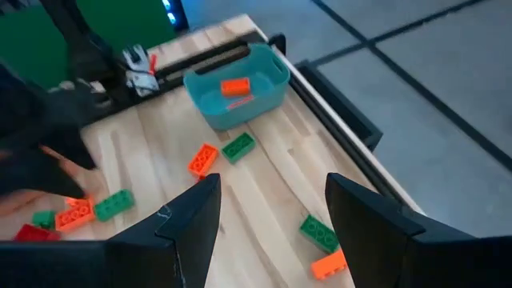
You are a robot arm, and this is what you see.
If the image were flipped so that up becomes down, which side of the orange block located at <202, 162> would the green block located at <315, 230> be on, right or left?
Right.
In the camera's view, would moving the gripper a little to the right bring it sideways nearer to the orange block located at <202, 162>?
No.
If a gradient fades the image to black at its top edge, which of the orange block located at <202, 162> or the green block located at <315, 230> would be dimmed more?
The orange block.
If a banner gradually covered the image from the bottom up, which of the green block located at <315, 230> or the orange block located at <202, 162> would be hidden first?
The green block.
